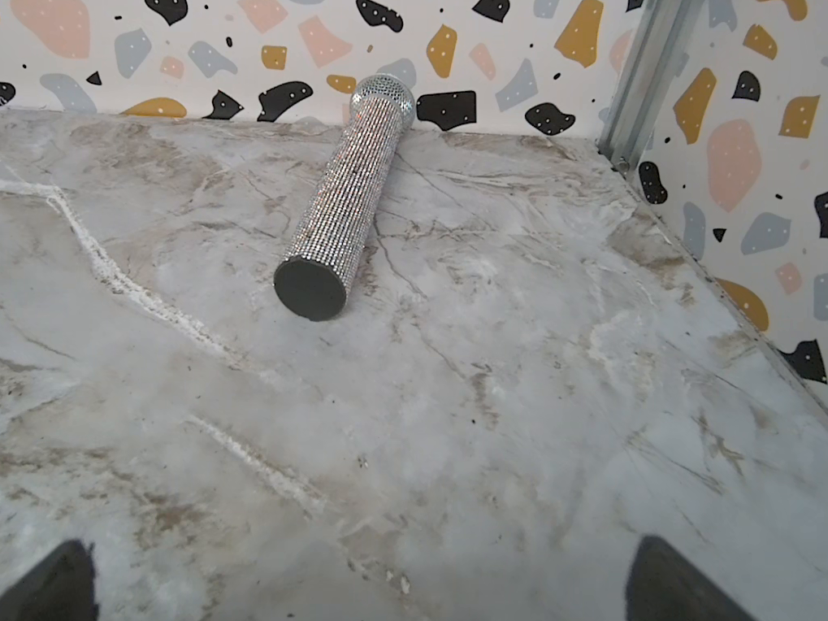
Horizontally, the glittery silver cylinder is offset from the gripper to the left.
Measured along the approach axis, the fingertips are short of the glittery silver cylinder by 6.8 inches.
